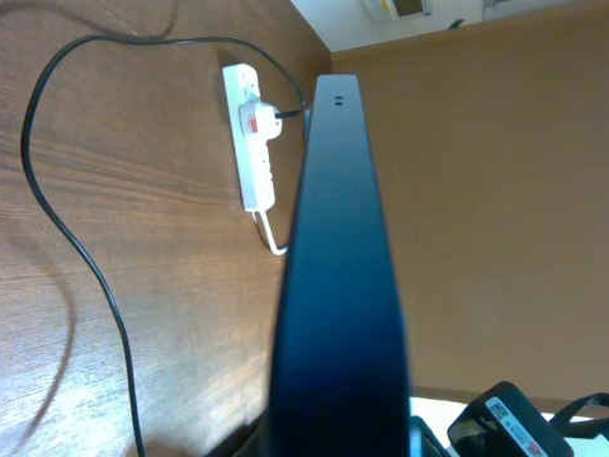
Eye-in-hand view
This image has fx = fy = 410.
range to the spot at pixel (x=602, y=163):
759 millimetres
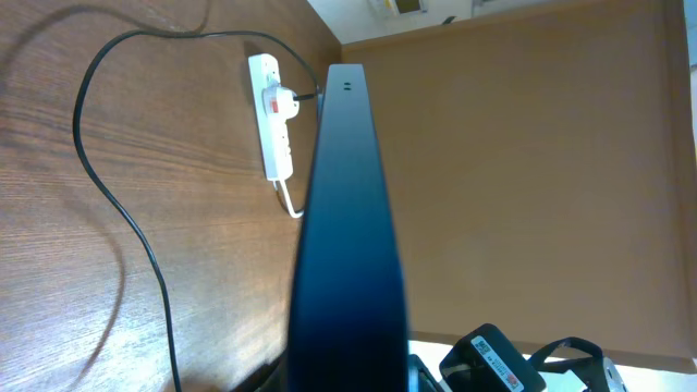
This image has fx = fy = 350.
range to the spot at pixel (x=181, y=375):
405 millimetres
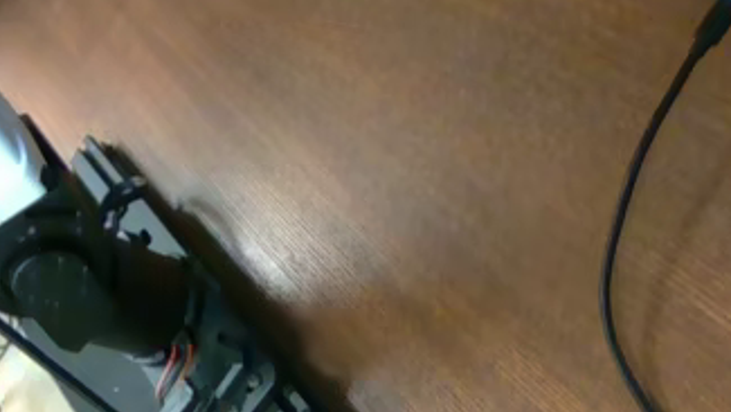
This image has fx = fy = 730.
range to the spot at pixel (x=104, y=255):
359 millimetres
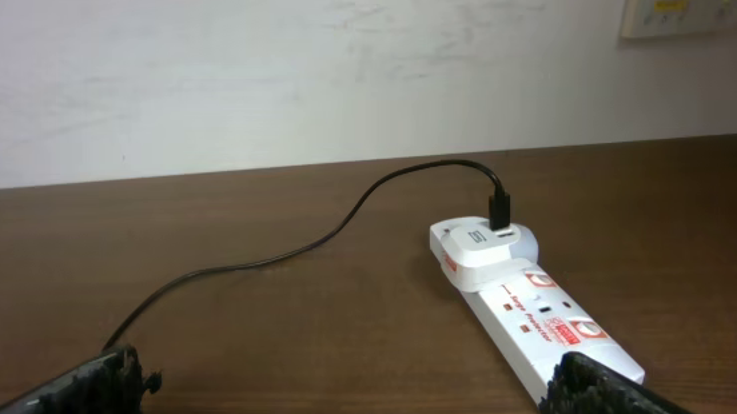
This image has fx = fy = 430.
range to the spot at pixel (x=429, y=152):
621 millimetres
